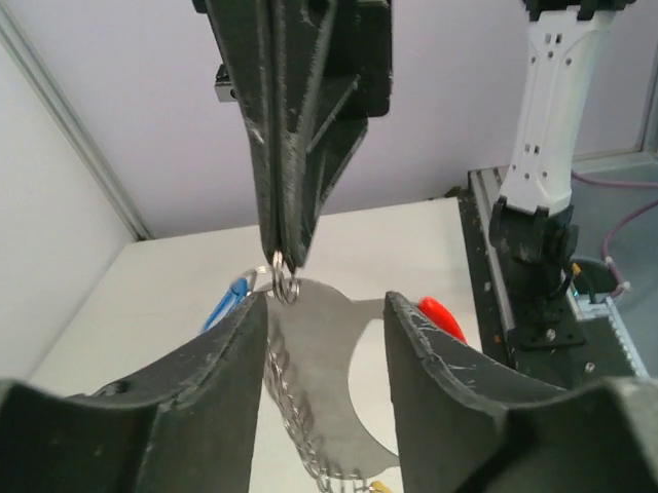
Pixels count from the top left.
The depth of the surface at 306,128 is 141mm.
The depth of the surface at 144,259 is 906mm.
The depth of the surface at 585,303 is 547mm.
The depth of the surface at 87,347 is 740mm.
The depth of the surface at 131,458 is 53mm.
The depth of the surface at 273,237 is 145mm.
